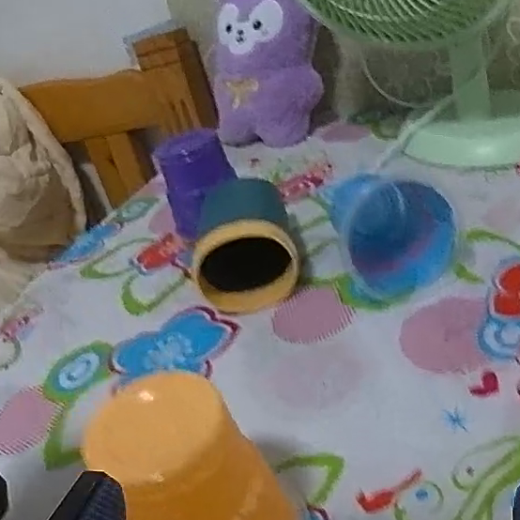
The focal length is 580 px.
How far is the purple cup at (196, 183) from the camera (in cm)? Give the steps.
Real size ≈ 5.8 cm
Edges: (166, 193), (234, 171)
Size in pixels = √((234 - 166)² + (193 - 171)²) = 71 px
Distance from the camera = focal length × real size / size in pixels = 580 × 5.8 / 71 = 47.4 cm
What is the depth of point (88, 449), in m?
0.186
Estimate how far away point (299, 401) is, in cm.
29.9
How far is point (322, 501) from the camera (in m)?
0.246
